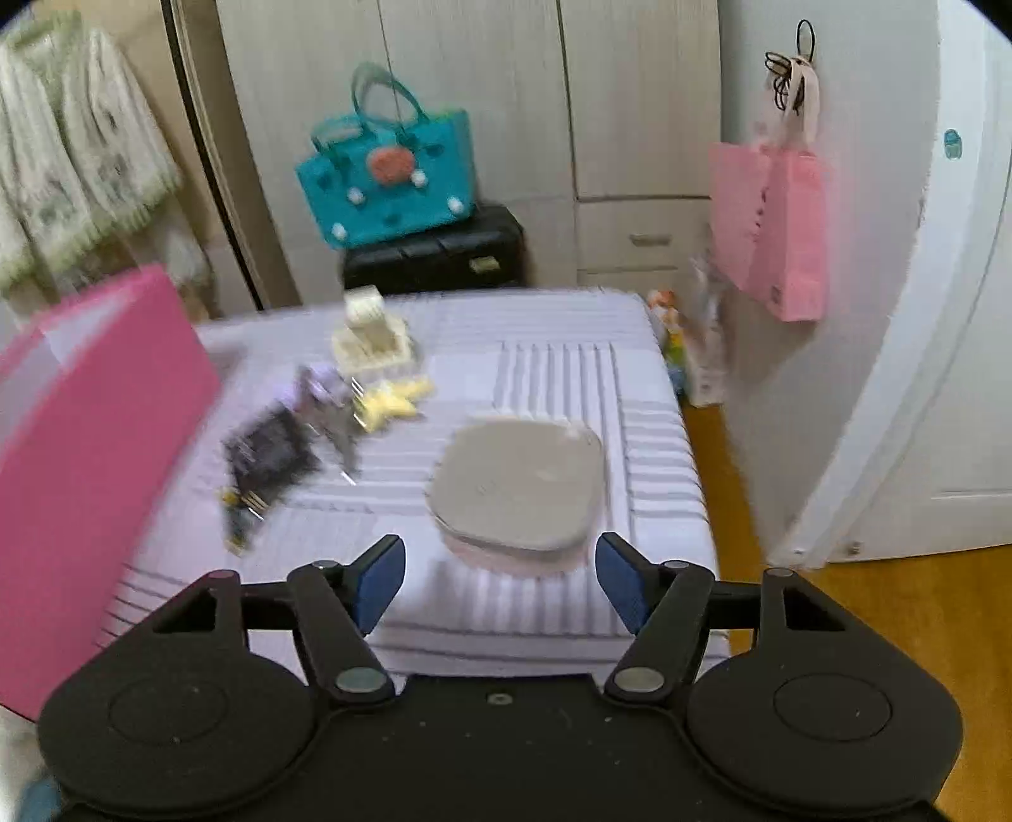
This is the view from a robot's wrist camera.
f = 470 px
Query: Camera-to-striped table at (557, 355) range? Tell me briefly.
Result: Looks like 12.0 in.
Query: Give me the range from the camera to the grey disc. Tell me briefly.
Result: It's 8.0 in away.
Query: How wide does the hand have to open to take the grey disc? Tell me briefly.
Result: It measures about 3.0 in.
